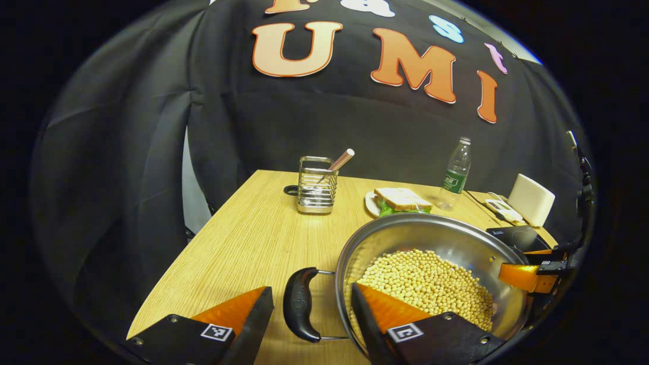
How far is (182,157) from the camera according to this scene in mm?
527

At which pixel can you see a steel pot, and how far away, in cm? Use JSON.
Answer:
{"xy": [433, 232], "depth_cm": 26.1}

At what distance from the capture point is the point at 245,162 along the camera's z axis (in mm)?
736

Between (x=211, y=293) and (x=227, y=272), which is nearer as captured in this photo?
(x=211, y=293)

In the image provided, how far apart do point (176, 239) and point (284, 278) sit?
1.891 ft

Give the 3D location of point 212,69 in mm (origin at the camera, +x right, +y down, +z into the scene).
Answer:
(-418, -519, 514)

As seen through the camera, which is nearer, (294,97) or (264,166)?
(294,97)

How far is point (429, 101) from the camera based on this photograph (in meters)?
0.585

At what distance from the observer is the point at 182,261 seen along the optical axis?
0.586ft

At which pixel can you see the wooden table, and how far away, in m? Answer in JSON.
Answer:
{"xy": [261, 240], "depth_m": 0.267}

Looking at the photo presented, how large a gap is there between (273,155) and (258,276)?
59.2 cm

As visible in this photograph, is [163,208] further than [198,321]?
Yes

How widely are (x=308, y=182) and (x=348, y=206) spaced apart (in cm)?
12.7

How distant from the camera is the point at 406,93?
1.912ft

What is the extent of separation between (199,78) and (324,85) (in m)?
0.483

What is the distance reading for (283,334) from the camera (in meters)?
0.123

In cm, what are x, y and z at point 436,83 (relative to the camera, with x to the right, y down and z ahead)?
(44.7, -44.6, 54.4)

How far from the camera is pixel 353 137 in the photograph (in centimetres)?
67.1

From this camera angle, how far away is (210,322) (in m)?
0.065
